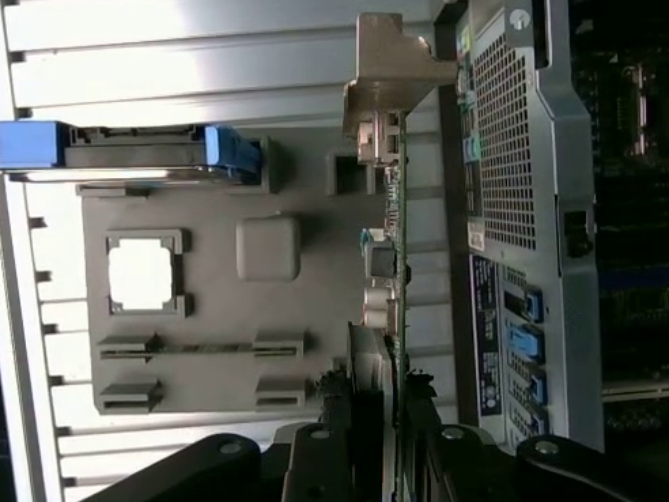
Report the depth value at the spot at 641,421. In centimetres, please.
38.4 centimetres

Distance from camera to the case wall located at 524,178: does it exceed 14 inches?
No

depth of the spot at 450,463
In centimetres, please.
9.8 centimetres

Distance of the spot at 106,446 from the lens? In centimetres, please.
41.5 centimetres

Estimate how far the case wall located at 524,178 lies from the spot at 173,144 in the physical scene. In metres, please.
0.167 metres

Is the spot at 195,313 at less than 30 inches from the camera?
Yes

